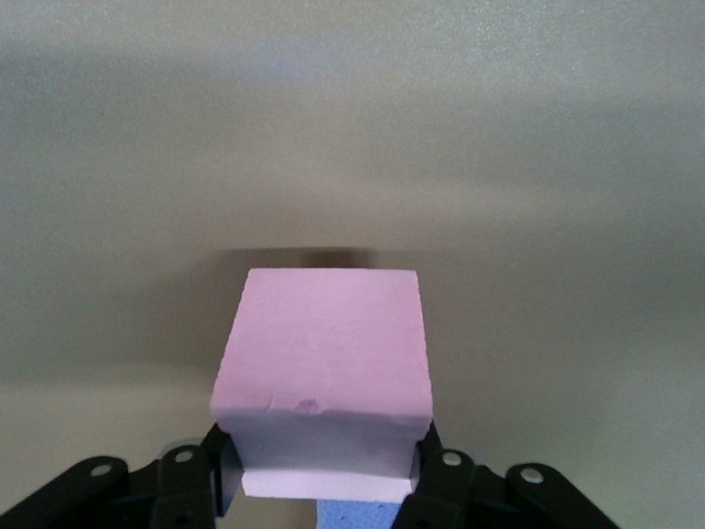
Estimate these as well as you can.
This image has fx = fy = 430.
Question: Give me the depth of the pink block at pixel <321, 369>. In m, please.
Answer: Approximately 0.125 metres.

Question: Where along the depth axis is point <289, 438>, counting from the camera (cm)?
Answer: Approximately 12.5 centimetres.

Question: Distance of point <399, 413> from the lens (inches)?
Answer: Approximately 4.6 inches.

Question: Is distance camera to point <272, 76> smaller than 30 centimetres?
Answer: Yes.

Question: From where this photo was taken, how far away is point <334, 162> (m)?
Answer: Approximately 0.172 metres.

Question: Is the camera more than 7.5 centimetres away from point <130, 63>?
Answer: Yes.

